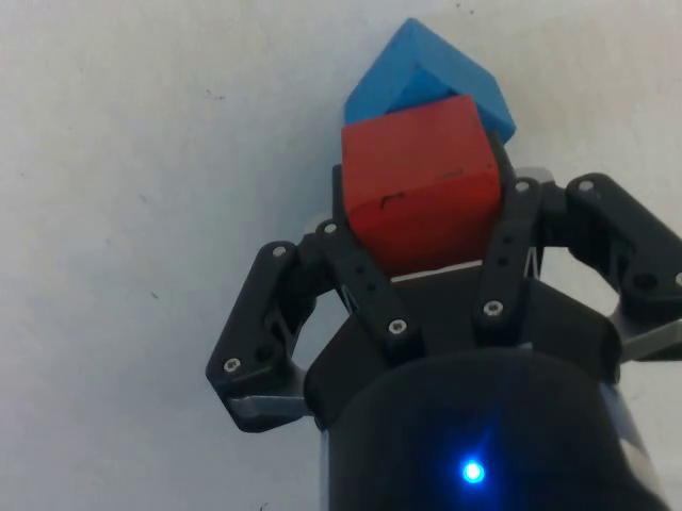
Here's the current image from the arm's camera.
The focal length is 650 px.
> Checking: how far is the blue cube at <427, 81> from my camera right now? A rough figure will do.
I'd say 0.24 m.
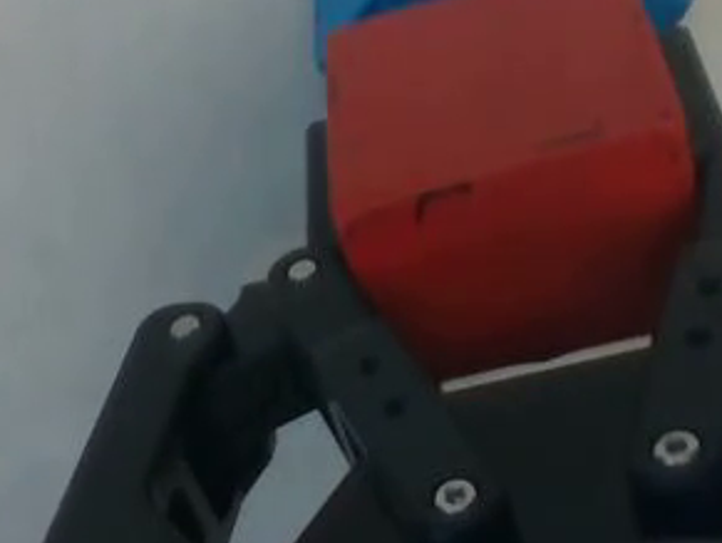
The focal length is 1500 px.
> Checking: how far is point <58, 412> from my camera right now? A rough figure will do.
I'd say 0.39 m.
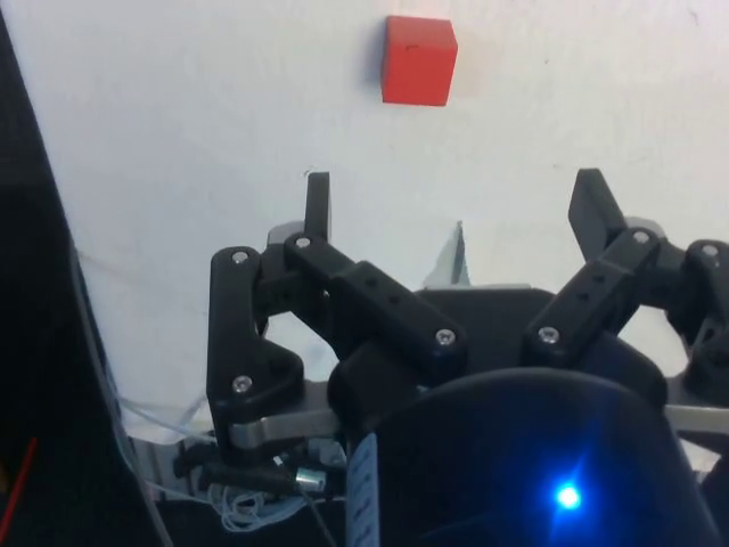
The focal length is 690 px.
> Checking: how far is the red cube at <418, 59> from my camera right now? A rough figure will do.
I'd say 0.51 m.
